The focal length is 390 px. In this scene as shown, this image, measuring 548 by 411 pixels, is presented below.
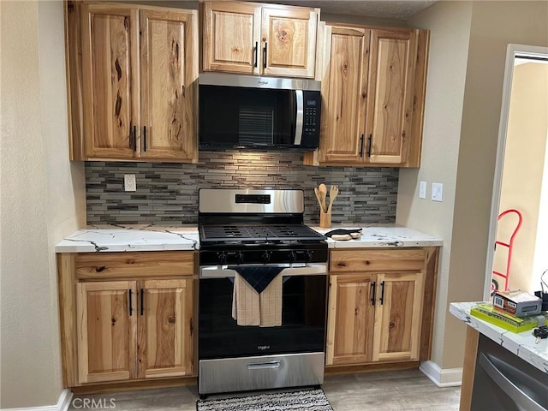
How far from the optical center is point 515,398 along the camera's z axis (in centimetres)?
119

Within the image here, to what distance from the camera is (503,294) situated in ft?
4.28

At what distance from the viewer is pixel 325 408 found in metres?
2.30

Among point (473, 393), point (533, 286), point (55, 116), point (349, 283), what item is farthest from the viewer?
point (533, 286)

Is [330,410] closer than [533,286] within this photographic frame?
Yes

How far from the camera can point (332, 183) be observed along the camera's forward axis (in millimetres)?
3074

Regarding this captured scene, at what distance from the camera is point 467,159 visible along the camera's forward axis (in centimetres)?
243

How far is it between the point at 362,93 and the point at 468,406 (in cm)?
198

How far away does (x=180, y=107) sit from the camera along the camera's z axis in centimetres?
250

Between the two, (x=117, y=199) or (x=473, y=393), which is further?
(x=117, y=199)

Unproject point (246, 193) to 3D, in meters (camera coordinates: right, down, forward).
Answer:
(-0.20, -0.09, 2.85)

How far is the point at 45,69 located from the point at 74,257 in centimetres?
101

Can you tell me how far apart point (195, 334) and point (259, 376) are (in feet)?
1.57

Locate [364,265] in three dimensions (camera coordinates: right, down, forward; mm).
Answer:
(581, 389, 2523)

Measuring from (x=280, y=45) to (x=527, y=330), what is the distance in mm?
2067

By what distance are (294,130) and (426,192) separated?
1.04 meters

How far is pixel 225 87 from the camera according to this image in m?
2.43

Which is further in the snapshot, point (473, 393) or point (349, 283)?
point (349, 283)

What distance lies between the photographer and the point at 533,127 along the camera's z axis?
353 cm

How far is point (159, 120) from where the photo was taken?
2.49 metres

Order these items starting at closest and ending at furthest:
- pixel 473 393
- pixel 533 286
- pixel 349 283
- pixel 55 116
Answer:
1. pixel 473 393
2. pixel 55 116
3. pixel 349 283
4. pixel 533 286

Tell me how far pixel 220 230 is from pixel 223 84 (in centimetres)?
94

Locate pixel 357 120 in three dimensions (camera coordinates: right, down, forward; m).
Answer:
(0.58, -0.59, 2.73)
